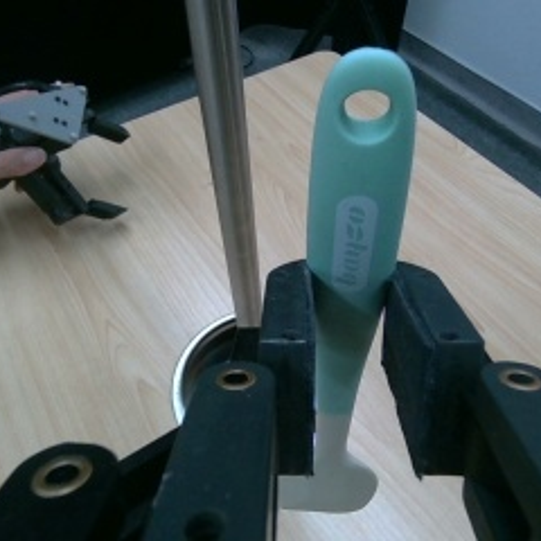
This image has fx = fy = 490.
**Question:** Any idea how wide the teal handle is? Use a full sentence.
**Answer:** The estimated width of the teal handle is 1.8 centimeters.

